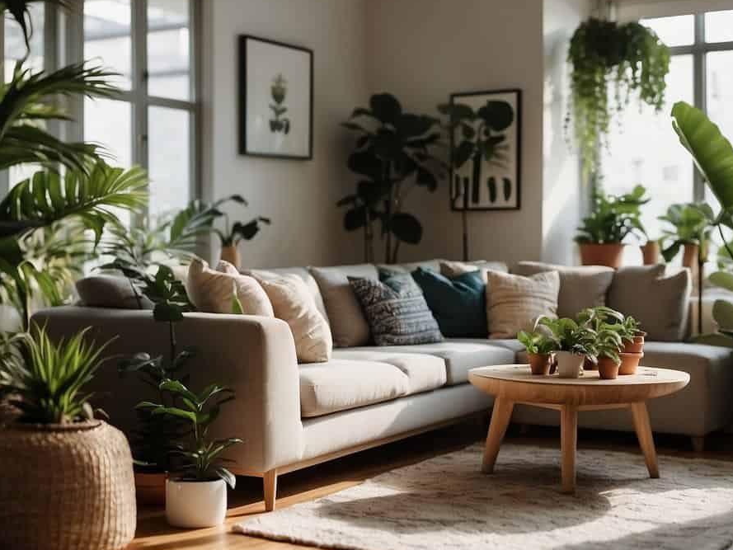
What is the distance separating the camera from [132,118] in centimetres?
569

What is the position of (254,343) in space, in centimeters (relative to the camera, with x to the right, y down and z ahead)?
(-39, 24, 388)

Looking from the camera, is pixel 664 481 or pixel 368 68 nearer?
pixel 664 481

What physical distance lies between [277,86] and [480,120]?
4.30ft

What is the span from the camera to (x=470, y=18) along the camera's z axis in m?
6.86

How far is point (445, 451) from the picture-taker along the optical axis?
16.8 feet

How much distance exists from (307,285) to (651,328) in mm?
1895

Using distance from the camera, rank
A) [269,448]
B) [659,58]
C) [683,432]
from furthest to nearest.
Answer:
[659,58], [683,432], [269,448]

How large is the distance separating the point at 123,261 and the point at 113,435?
3.08ft

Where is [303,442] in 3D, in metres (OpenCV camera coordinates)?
(-0.23, 0.62, 4.08)

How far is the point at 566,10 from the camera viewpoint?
6.77 m

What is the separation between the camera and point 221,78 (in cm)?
608

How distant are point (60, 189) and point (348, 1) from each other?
339 cm

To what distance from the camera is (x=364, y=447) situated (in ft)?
14.8

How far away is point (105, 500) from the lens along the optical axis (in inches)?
130

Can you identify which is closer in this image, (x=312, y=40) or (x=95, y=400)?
(x=95, y=400)

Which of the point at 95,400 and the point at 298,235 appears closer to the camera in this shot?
the point at 95,400

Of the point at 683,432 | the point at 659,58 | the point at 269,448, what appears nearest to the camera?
the point at 269,448

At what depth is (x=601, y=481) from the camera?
4389 mm

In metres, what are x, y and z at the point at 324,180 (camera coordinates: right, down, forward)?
(-0.26, -0.59, 6.92)

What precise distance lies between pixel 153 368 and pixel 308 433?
0.63 m

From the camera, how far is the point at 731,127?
6.67 m

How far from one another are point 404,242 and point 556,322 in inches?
110
